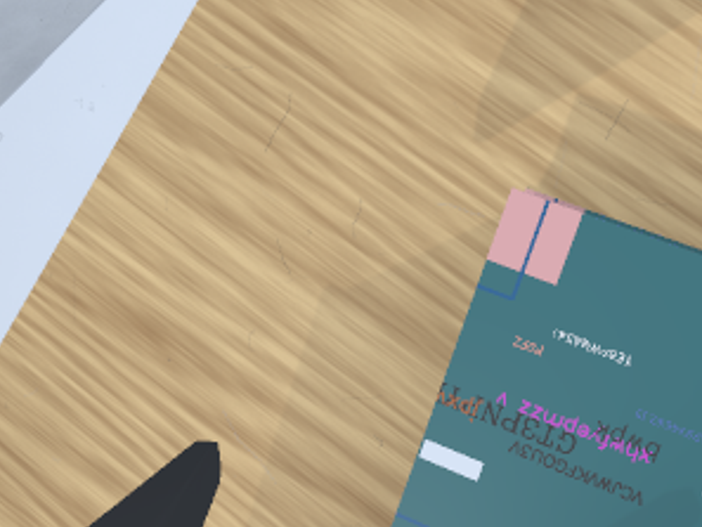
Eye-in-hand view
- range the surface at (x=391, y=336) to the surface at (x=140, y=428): 6.4 cm
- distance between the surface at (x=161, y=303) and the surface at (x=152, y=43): 5.7 cm
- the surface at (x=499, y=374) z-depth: 12.2 cm
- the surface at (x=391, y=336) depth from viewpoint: 15.6 cm
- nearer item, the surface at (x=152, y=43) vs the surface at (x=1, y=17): the surface at (x=152, y=43)
